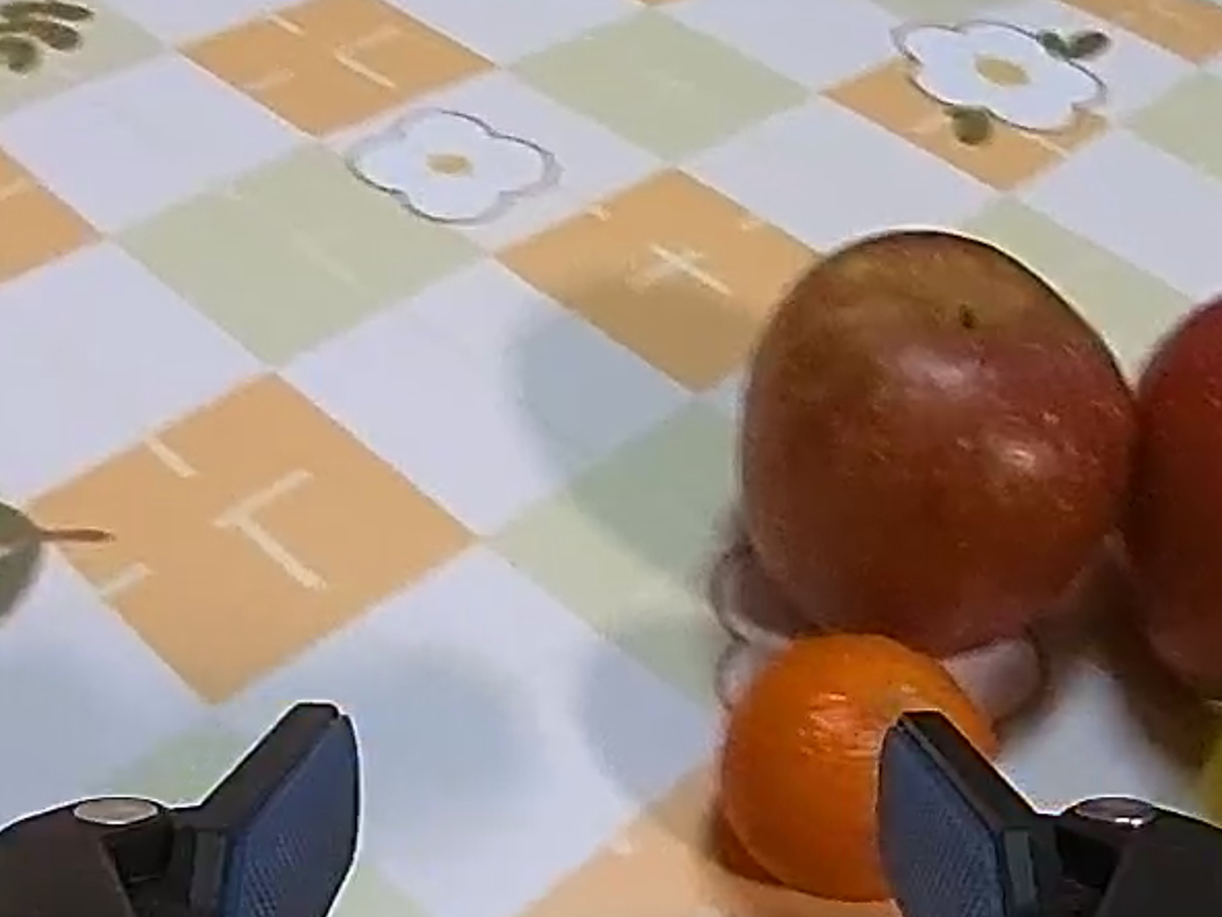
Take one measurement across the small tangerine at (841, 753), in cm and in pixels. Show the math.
Physical size ~ 3.7 cm
Edges: (759, 880), (909, 651)
Size in pixels = sqrt((909 - 759)**2 + (880 - 651)**2) = 274 px
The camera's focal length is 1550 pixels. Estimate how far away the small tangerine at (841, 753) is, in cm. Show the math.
Depth = focal length * physical size / size in pixels = 1550 * 3.7 / 274 = 20.9 cm
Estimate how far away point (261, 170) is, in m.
0.322
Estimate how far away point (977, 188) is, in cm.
34.8
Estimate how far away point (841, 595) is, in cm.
22.4
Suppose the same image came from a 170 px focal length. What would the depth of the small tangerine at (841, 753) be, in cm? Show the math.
Depth = focal length * physical size / size in pixels = 170 * 3.7 / 274 = 2.3 cm
